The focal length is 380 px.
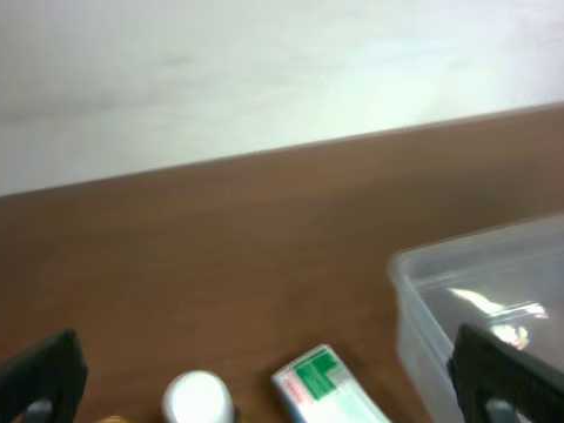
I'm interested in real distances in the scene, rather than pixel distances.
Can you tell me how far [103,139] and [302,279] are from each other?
40.6 cm

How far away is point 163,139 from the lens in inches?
24.36

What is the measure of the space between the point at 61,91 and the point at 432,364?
1.923 ft

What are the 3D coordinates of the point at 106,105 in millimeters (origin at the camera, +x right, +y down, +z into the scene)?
(-267, -162, 571)

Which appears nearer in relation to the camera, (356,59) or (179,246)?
(179,246)

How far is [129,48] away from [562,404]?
23.62 inches

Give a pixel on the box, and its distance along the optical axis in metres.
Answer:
[320,378], 0.287 metres

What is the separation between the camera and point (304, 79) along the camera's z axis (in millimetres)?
603

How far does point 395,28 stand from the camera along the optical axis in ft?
1.92

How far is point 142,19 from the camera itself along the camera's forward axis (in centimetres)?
51.7

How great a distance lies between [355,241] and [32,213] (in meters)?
0.48

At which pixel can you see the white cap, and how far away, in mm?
[197,397], 199 mm

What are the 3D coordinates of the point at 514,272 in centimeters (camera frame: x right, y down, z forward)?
(20.2, 5.3, 33.5)

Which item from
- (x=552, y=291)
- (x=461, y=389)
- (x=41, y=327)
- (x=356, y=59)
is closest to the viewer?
(x=461, y=389)

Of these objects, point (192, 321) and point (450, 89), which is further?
point (450, 89)

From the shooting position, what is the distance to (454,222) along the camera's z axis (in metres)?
0.46

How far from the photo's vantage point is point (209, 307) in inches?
15.37

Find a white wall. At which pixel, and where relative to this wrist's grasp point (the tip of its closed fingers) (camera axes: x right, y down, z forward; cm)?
[246, 71], offset (-5.1, -24.8, 48.5)

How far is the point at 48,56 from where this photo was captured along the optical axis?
0.52 meters

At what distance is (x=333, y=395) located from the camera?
276mm
